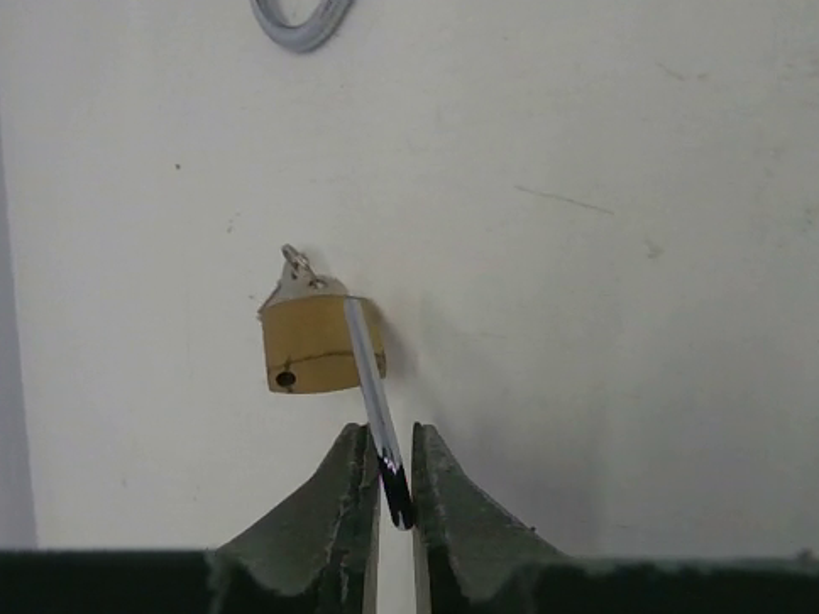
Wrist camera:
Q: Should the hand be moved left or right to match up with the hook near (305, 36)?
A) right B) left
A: B)
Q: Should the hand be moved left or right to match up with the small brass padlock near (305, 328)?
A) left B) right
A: A)
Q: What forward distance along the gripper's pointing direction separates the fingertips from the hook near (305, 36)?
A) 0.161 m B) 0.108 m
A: B)
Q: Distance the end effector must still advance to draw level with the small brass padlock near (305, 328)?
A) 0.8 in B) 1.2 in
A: B)
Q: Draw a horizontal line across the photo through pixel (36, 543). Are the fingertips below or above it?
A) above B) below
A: A)
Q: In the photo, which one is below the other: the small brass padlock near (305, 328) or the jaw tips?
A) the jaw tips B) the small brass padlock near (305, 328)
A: A)
